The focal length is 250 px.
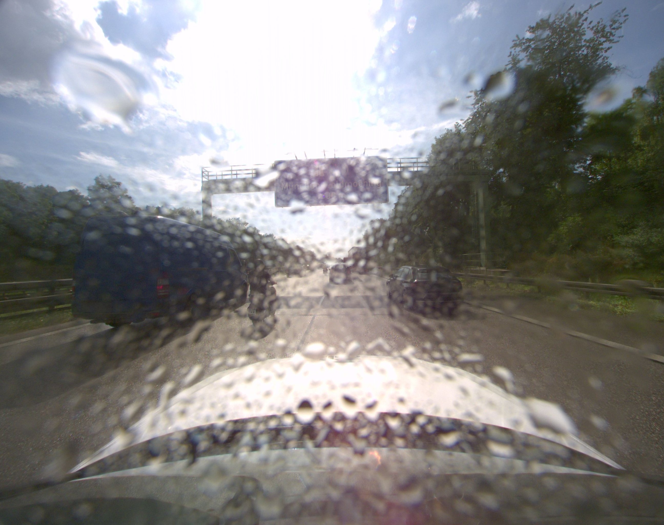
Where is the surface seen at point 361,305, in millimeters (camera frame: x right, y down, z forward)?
(870, 1572, 8868)

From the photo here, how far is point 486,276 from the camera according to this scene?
14.1 meters

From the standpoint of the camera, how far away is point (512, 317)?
661cm

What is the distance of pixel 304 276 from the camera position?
29.0m

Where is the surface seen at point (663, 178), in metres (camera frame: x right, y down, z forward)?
(14.40, -3.61, 10.96)

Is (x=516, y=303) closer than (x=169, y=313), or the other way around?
(x=169, y=313)

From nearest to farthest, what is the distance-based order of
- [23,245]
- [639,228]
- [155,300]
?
[155,300] → [639,228] → [23,245]

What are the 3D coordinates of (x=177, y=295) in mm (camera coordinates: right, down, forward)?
(-3603, 769, 5635)

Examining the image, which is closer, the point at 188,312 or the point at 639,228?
the point at 188,312

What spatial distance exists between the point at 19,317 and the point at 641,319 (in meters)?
15.7

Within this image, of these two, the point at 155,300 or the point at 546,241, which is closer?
the point at 155,300

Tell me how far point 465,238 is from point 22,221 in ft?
228

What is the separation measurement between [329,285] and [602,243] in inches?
570

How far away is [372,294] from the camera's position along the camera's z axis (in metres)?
11.8

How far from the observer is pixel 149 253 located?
496 centimetres

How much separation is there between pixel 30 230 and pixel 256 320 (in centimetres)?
6417

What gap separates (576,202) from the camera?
49.0ft

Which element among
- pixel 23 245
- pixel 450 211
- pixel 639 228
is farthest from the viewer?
pixel 23 245

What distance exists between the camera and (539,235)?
16.7 metres

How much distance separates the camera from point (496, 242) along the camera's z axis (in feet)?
66.3

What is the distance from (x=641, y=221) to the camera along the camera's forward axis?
1102cm

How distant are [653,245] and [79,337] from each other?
1742 cm

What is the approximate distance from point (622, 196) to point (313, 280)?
65.0ft
